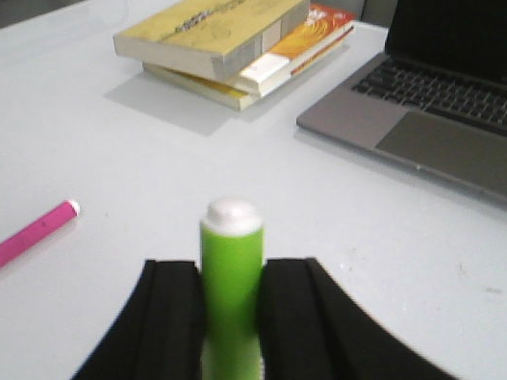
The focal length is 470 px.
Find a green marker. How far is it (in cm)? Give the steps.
Location: (231, 225)
Edges: (206, 303), (255, 303)
Apparent size = 255 − 206 = 49 px
True size ≈ 1.1 cm
Depth = focal length × true size / apparent size = 470 × 1.1 / 49 = 10.6 cm
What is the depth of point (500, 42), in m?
0.512
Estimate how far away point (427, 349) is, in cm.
28.4
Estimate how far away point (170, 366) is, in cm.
8.0
